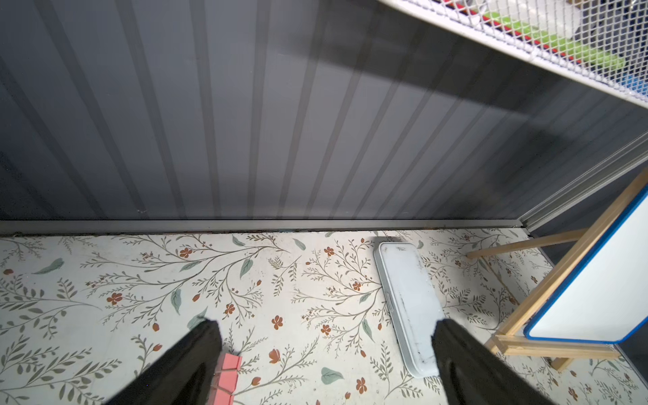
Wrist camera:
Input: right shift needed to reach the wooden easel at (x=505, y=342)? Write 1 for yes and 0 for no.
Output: 1
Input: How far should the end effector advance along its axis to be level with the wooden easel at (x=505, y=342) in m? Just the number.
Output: 0.141
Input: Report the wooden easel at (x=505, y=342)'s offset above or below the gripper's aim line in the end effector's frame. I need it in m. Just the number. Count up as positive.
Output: -0.224
